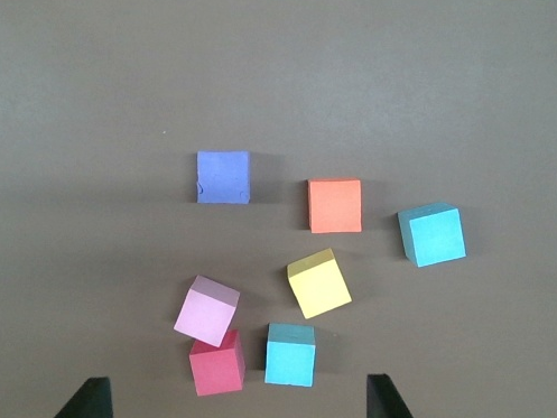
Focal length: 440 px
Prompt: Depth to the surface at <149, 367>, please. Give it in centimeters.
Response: 61.2 cm

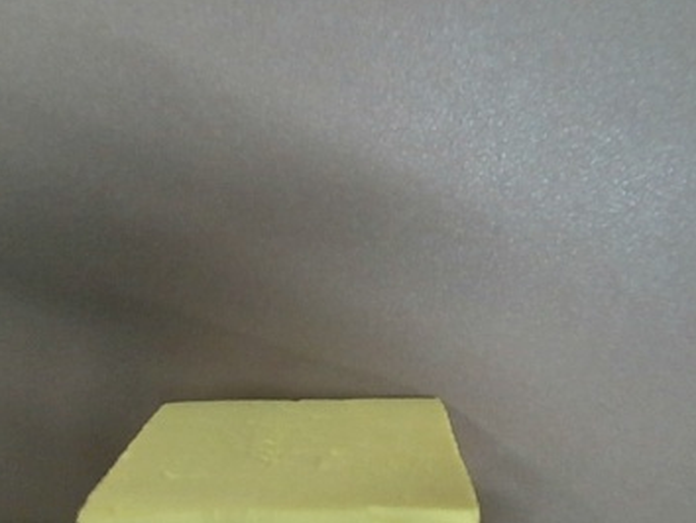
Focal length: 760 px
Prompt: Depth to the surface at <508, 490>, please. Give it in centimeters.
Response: 16.8 cm

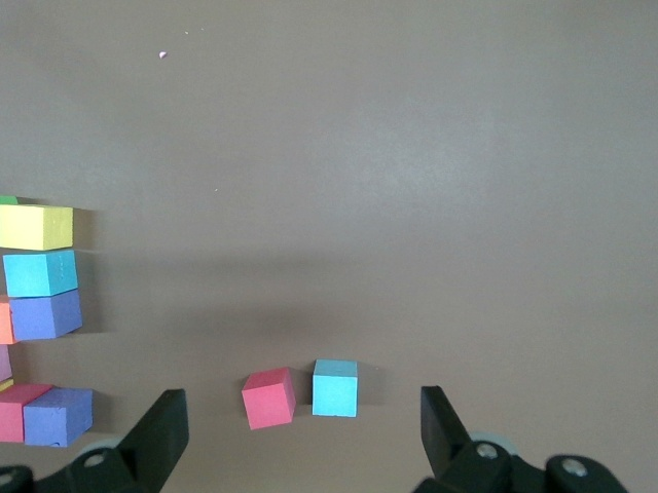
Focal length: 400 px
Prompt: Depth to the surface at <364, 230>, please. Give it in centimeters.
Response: 57.7 cm

